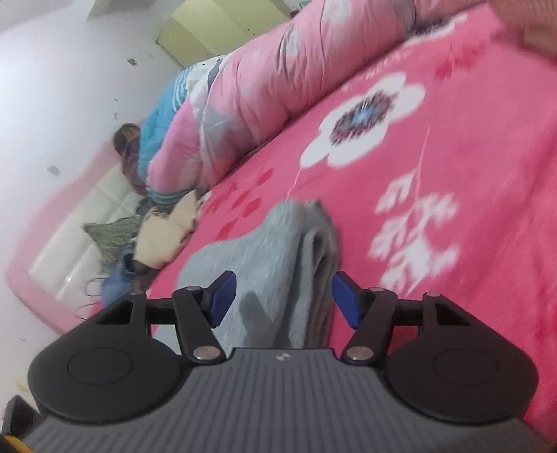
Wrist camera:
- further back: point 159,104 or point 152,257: point 159,104
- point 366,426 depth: 0.03 m
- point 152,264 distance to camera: 0.59 m
